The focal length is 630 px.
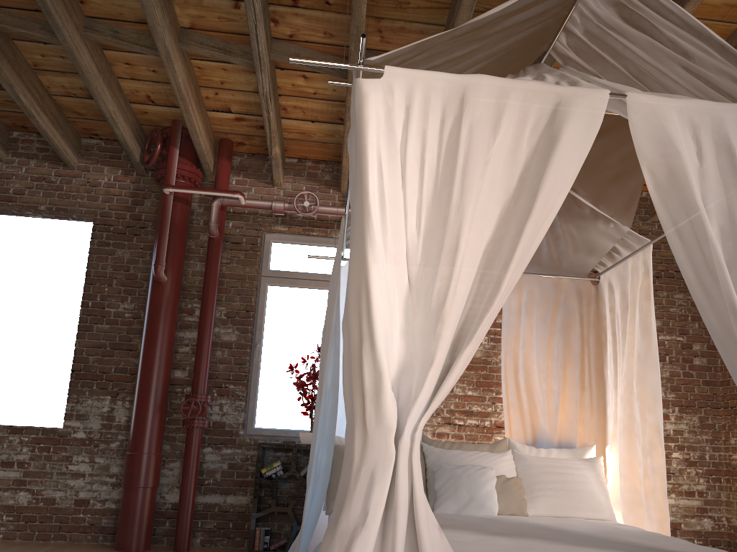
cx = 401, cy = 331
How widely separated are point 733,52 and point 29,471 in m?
5.37

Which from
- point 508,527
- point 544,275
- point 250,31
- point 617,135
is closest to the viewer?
point 508,527

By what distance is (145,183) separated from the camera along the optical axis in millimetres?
5519

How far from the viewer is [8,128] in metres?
5.41

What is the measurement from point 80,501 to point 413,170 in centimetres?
432

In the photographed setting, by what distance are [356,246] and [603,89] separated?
3.34 ft

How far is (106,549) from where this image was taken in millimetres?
4764

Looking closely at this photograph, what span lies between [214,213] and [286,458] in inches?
82.2

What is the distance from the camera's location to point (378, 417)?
6.20 feet

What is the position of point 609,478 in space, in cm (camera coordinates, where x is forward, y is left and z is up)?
(412, -136, -96)

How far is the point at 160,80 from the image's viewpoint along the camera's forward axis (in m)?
4.66

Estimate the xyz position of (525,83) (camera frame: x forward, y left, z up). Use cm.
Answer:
(214, -42, 83)

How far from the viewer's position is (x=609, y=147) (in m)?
3.49

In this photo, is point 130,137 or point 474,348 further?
point 130,137

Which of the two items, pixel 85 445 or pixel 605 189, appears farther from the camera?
pixel 85 445

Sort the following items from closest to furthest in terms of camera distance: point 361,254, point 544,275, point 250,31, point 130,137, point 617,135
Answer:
point 361,254, point 617,135, point 250,31, point 544,275, point 130,137

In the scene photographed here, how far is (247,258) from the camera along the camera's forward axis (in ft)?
18.1

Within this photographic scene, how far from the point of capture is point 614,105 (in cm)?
292

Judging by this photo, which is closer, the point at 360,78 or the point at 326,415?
the point at 360,78

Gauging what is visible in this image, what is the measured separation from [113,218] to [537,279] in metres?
3.62

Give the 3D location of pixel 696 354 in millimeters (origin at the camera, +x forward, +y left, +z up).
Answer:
(5833, -2723, -220)

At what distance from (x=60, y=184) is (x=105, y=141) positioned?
526mm

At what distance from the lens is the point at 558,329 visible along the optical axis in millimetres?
4388
